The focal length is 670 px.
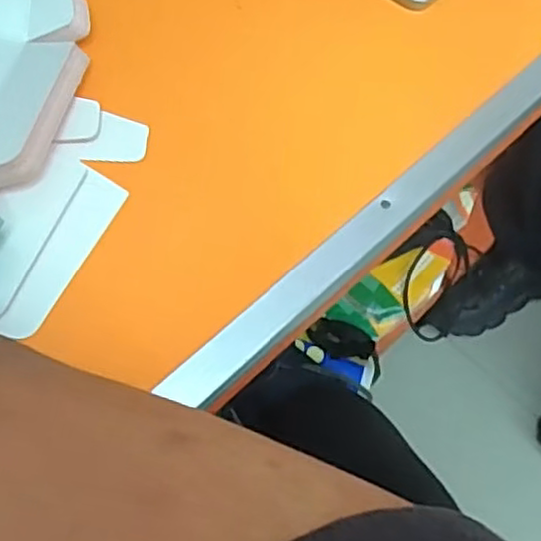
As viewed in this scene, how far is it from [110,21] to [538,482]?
3.402 ft

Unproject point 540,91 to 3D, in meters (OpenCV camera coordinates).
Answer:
(0.159, -0.107, 0.404)

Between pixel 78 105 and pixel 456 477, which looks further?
pixel 456 477

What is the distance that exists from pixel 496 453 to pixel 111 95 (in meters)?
0.980

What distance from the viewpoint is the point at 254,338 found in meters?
0.318

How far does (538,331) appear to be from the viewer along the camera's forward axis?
1.240 metres

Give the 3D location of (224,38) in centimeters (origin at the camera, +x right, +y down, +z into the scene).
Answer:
(-2.9, -14.3, 40.4)

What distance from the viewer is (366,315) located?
3.076 feet

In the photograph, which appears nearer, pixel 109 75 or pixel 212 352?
pixel 212 352

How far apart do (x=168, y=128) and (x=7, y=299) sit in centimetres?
13.0

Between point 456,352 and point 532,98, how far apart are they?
827 millimetres

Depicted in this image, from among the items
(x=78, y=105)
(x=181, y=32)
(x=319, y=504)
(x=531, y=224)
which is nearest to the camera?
(x=319, y=504)

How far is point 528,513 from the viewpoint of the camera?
44.84 inches

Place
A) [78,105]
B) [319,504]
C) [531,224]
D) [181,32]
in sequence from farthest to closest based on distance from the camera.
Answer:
[531,224]
[181,32]
[78,105]
[319,504]

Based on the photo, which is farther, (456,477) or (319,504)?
(456,477)

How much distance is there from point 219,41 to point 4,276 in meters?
0.194

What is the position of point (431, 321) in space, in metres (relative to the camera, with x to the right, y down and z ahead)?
(0.270, 0.083, 1.181)

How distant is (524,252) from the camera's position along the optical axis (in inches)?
46.18

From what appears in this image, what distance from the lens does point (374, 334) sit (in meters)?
0.934

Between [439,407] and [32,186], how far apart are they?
934mm

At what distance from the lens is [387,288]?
0.936 meters

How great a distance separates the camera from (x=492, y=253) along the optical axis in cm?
116.7

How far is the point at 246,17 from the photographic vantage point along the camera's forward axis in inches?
16.21
